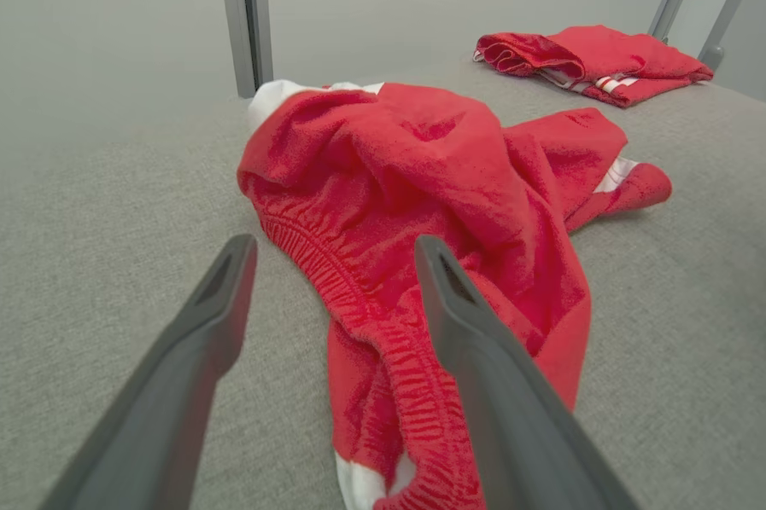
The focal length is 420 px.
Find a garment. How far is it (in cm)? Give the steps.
Position in the image: (620, 67)
Edge pixels: (502, 32), (685, 86)
Span in the image = √((685 − 502)² + (86 − 32)²) = 191 px
True span ≈ 19.5 cm
Depth = focal length × true span / span in the image = 420 × 19.5 / 191 = 42.9 cm
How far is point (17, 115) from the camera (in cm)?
56.6
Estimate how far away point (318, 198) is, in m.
0.207
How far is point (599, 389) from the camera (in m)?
0.176
